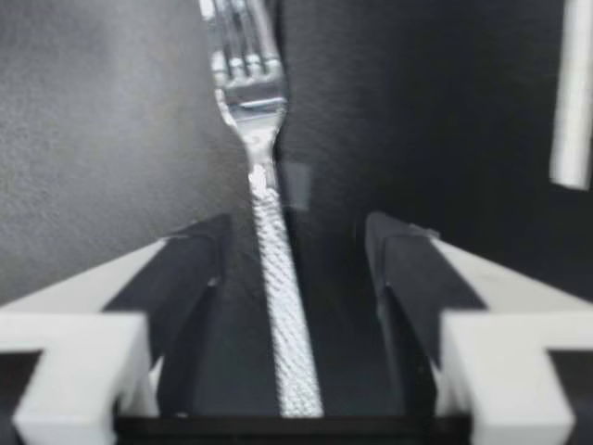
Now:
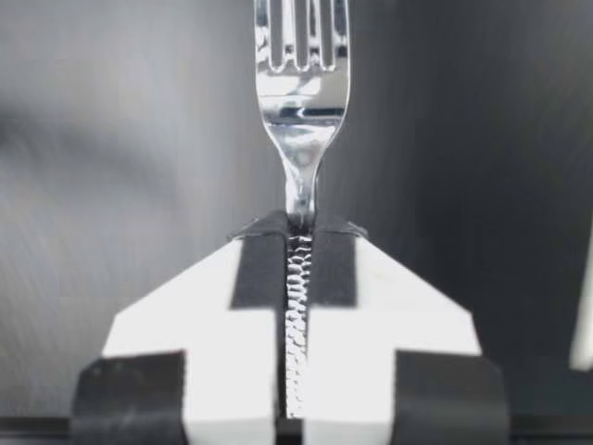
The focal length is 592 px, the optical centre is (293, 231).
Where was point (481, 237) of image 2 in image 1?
[423, 89]
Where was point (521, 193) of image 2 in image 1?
[465, 40]
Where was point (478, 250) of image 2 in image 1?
[420, 103]
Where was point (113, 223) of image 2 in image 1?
[39, 86]
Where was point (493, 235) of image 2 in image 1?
[436, 87]
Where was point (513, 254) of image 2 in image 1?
[457, 106]
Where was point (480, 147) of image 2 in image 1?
out of view
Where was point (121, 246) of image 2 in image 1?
[49, 110]
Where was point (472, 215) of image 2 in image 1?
[413, 66]
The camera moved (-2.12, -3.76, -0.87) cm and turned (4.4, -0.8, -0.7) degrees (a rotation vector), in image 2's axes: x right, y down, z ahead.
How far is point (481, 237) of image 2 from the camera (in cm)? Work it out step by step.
In image 1: (423, 89)
Lens distortion: small
Without the rotation = (423, 89) rotated by (-4.4, 0.8, 0.7) degrees = (431, 138)
Disparity in y = 138 - 237 = -99 px
Pixels from centre = 138 - 231 = -93 px
Depth = (focal length * move down - pixels from centre * move ahead) / disparity = (592 * (-3.76) - (-93) * (-0.87)) / (-99) = (-2225.92 - 80.91) / (-99) = -2306.83 / (-99) = 23.3 cm
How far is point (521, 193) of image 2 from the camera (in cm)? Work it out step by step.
In image 1: (465, 40)
Lens distortion: small
Without the rotation = (465, 40) rotated by (-4.4, 0.8, 0.7) degrees = (472, 91)
Disparity in y = 91 - 193 = -102 px
Pixels from centre = 91 - 231 = -140 px
Depth = (focal length * move down - pixels from centre * move ahead) / disparity = (592 * (-3.76) - (-140) * (-0.87)) / (-102) = (-2225.92 - 121.8) / (-102) = -2347.72 / (-102) = 23.0 cm
